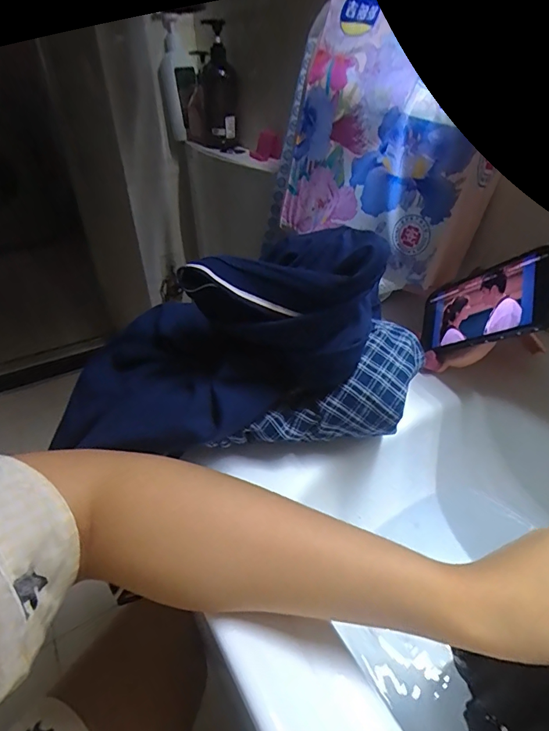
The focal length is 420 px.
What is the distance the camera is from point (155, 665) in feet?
1.910

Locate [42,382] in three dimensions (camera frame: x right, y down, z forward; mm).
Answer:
(-1108, 84, 1992)

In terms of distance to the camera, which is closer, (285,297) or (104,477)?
(104,477)

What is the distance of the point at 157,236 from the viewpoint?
3.394ft

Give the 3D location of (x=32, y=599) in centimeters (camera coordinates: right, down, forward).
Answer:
(-12.0, 11.6, 20.5)

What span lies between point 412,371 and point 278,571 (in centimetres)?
18.7

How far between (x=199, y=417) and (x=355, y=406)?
0.121m

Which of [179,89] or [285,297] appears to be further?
[179,89]

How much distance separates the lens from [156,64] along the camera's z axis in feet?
2.530

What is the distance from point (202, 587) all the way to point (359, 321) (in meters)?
0.212

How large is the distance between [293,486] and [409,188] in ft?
1.052

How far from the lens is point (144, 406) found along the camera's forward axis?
0.322 metres

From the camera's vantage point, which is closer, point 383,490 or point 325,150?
point 383,490

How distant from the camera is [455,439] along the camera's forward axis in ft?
1.438

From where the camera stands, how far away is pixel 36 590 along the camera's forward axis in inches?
8.26

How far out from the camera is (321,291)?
28.2 centimetres

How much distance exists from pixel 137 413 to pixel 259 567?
15.2 centimetres

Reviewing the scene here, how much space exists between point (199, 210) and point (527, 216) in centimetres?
72.3

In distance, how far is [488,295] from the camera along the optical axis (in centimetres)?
39.7

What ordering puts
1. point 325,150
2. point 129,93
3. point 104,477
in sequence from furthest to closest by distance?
point 129,93, point 325,150, point 104,477

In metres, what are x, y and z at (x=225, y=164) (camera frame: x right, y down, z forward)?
(-0.101, -0.411, 0.861)

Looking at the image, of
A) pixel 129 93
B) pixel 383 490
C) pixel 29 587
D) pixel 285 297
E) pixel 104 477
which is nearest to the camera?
pixel 29 587

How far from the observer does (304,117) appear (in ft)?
1.571
